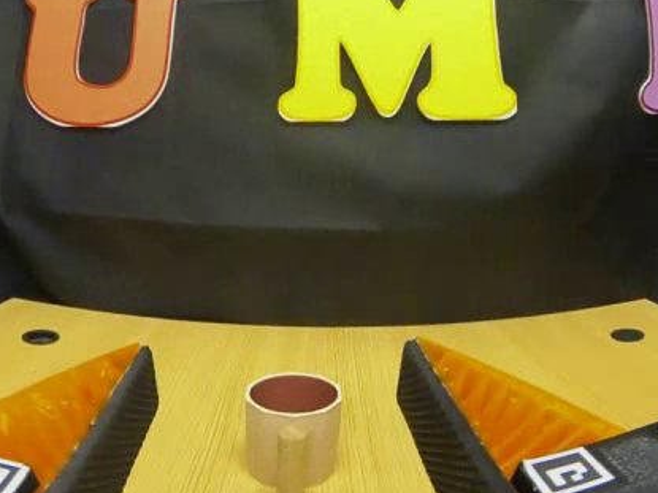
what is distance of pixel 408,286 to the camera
around 728 millimetres
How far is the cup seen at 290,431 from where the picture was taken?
around 335 millimetres
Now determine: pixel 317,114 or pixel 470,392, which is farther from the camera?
pixel 317,114
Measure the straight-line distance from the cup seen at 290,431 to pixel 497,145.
around 518 millimetres
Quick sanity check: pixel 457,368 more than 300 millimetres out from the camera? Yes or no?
no
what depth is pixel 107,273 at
around 723 millimetres
